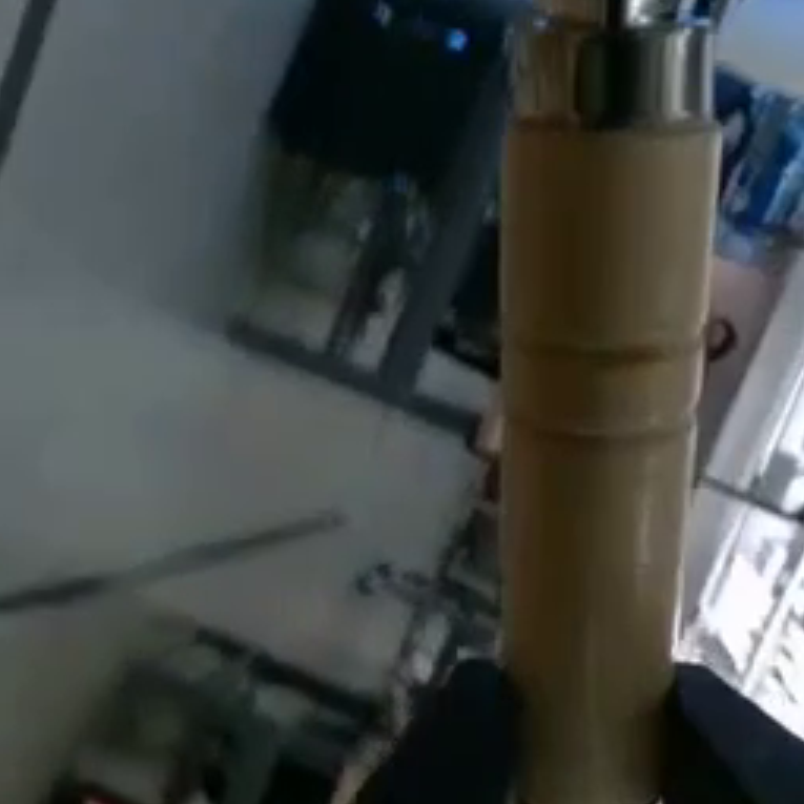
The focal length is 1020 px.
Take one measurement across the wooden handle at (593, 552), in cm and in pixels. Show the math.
Real size ≈ 1.6 cm
Edges: (504, 547), (680, 557)
Size in the image = √((680 − 504)² + (557 − 547)²) = 176 px
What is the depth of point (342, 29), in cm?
258.6
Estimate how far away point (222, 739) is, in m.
3.738
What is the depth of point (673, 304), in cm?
8.1
